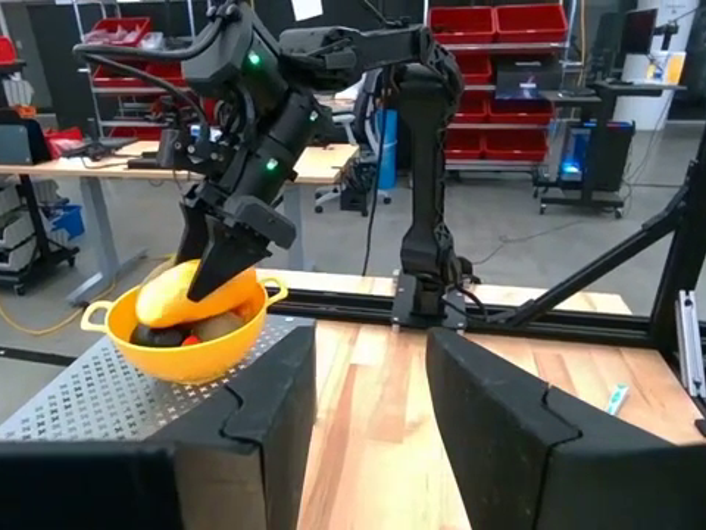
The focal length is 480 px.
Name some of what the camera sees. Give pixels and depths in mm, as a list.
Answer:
- dark fruit (156,337): 423 mm

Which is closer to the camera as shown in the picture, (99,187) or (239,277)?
(239,277)

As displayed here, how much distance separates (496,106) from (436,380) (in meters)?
4.788

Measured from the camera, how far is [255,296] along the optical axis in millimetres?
466

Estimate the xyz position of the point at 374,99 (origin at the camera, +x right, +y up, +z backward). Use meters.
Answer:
(0.171, 1.368, -3.961)

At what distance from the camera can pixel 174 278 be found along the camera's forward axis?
0.421 metres

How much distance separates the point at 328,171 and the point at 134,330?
1.807 m

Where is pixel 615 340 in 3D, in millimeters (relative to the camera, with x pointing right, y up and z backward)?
(423, -123, -785)

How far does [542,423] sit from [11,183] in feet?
10.942

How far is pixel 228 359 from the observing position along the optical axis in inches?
16.57

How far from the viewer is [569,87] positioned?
13.307 feet

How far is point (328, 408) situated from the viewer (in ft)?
2.121

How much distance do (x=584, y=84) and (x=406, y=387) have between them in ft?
13.154

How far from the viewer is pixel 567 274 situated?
298.5 centimetres

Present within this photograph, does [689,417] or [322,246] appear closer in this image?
[689,417]

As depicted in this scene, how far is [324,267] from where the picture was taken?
117.85 inches

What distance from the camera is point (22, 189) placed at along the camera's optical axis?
271.0 cm

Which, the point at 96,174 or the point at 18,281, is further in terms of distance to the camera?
the point at 18,281
